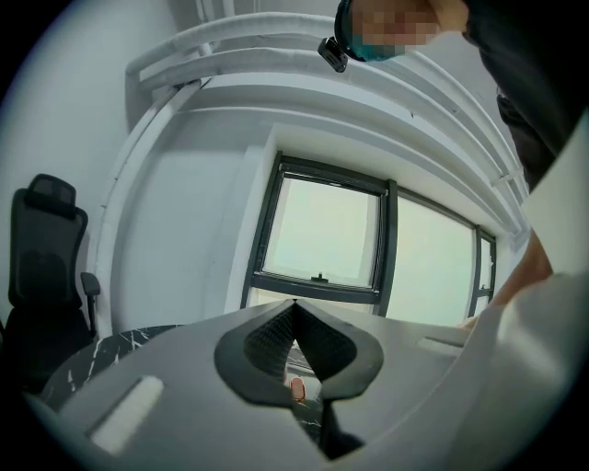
Any idea how far point x=394, y=243 is from point x=168, y=283? In cm, please. Format: JSON
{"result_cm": 139.9}

Given point x=286, y=218 and point x=192, y=246, return the one closer to the camera. Format: JSON
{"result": "point x=192, y=246"}

Nearer to camera: point x=394, y=243, or point x=202, y=296? Format: JSON
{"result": "point x=202, y=296"}

Kindly provide the distance between point x=202, y=296 and point x=299, y=266. In cm, please. Format: JSON
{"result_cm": 61.3}

So how far away from us is point x=168, y=283 in this picture? In cm, please. Format: JSON
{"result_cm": 53.9}

